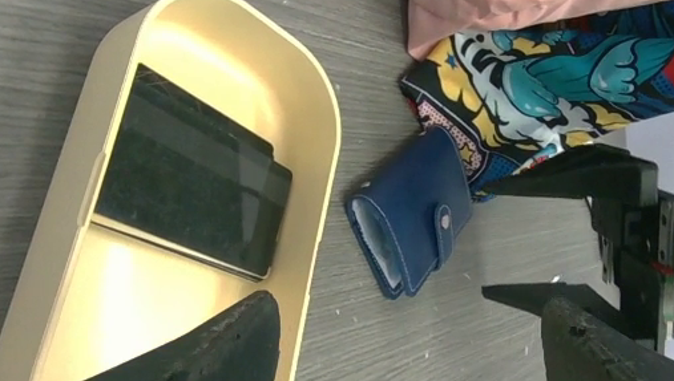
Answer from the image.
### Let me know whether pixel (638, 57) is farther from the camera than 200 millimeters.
yes

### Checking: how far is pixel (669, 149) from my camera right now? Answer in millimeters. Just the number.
745

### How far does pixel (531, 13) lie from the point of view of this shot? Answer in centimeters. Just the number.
33.5

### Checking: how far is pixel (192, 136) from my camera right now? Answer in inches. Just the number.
9.7

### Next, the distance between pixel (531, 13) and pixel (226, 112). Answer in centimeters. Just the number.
18.7

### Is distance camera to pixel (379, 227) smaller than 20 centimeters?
no

